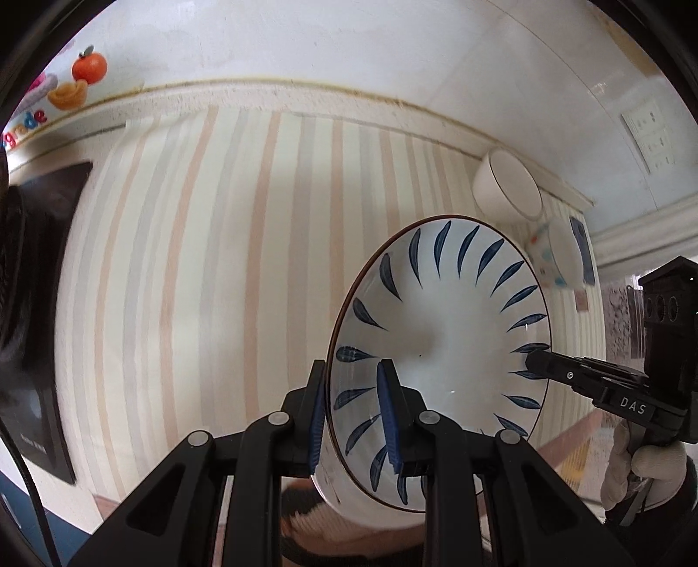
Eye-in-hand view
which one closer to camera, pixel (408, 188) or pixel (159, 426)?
pixel (159, 426)

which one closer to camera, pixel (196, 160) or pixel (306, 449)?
pixel (306, 449)

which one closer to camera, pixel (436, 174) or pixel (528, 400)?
pixel (528, 400)

